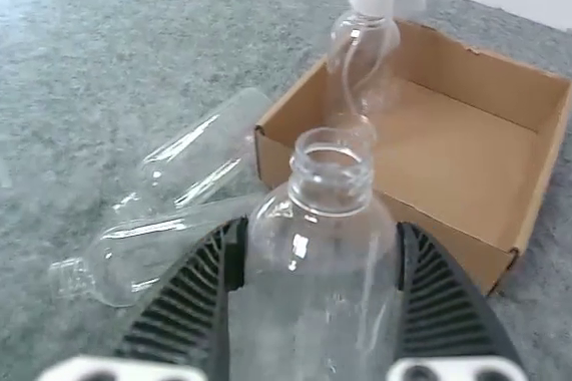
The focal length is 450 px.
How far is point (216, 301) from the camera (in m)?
0.094
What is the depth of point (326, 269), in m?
0.106
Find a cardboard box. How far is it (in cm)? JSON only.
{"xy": [466, 152], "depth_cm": 32.6}
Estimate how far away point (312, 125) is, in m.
0.321
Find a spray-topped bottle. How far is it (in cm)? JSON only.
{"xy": [364, 32], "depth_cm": 25.5}
